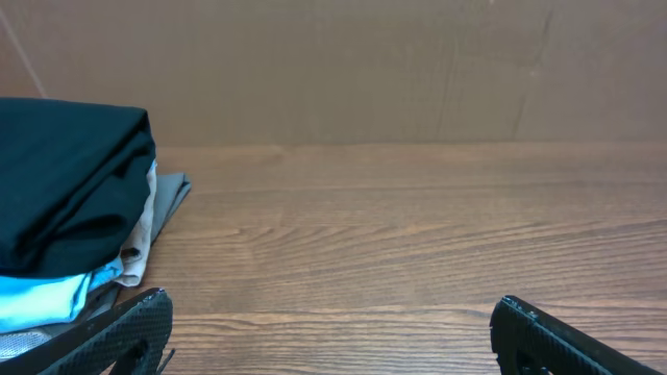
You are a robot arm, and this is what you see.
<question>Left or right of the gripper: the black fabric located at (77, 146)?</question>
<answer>left</answer>
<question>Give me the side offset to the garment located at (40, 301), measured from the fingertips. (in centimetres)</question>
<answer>left 21.6</answer>
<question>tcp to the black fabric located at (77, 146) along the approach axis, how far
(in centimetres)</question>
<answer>22.6</answer>
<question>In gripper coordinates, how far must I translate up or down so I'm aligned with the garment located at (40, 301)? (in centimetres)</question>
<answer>down 11.1</answer>
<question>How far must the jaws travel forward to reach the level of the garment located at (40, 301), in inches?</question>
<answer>4.5</answer>
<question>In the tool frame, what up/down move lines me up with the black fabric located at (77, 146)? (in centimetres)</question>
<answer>down 3.0</answer>
